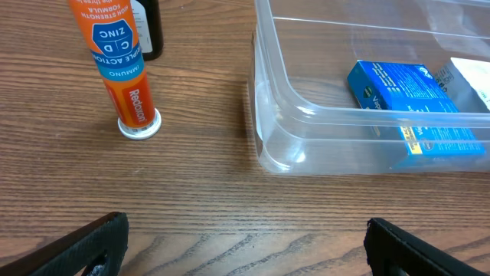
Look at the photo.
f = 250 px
[request] How far in front of the end effector tip, along its axis, is the blue box at x=393, y=87?
[reply] 16.3 cm
[request] Compared with the jaws, is the orange tube at x=104, y=18 on the left or the right?
[reply] left
[request] Which direction, left or right, aligns the end effector with the dark bottle at x=154, y=45?
[reply] left
[request] Report the distance the orange tube at x=104, y=18 lies ahead of the fingertips along the gripper's heading.
[reply] 6.0 cm
